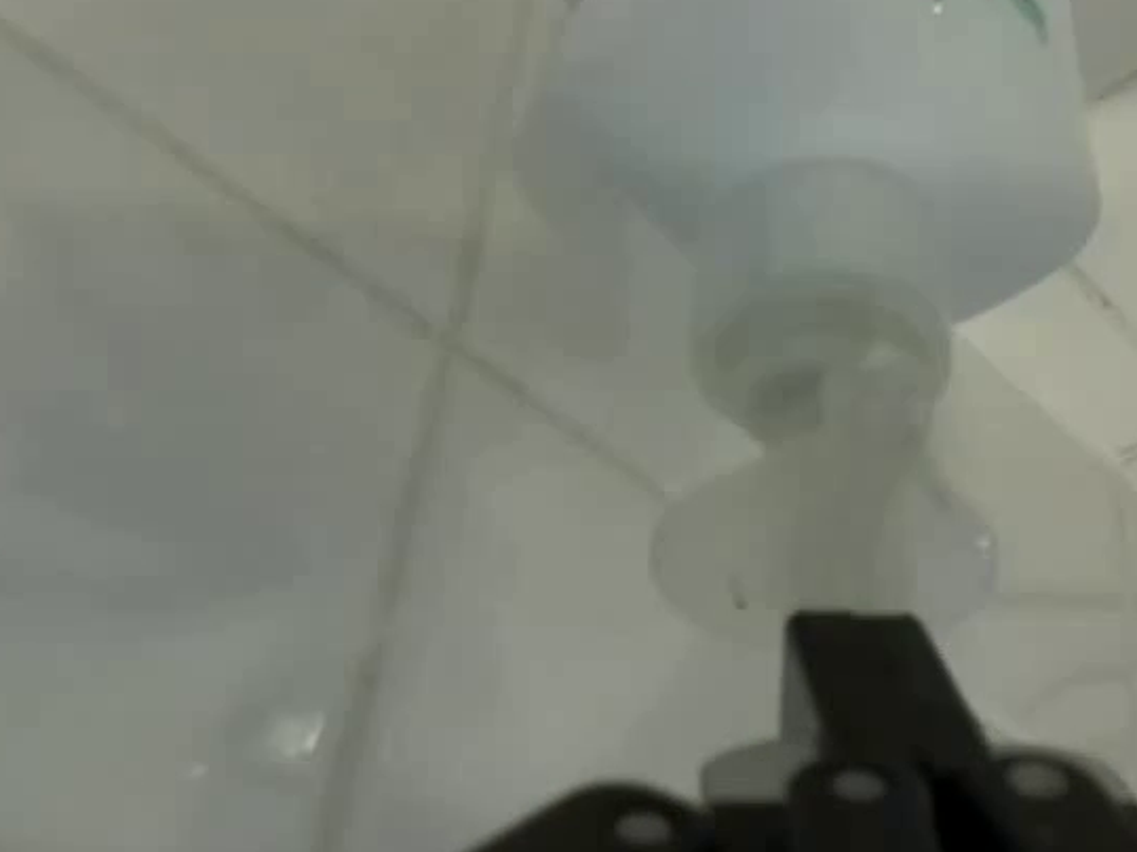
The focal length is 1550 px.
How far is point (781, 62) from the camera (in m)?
0.179
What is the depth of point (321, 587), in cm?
22.9
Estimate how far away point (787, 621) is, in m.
0.164
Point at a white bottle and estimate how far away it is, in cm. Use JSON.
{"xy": [819, 95], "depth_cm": 18.1}
